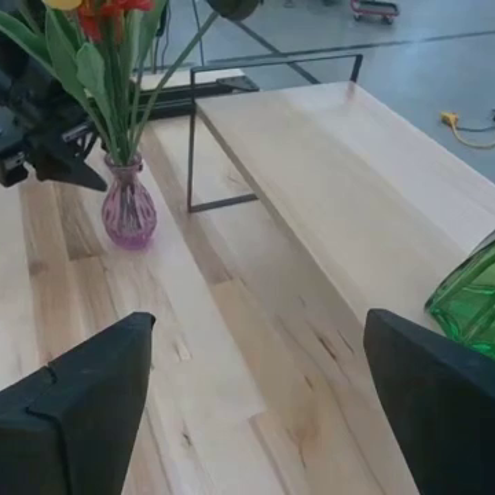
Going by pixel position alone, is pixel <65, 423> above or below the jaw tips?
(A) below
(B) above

A

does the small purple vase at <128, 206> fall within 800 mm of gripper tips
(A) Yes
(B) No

A

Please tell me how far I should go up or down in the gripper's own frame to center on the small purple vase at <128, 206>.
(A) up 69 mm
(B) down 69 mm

B

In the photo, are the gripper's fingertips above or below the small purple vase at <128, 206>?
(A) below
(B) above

A

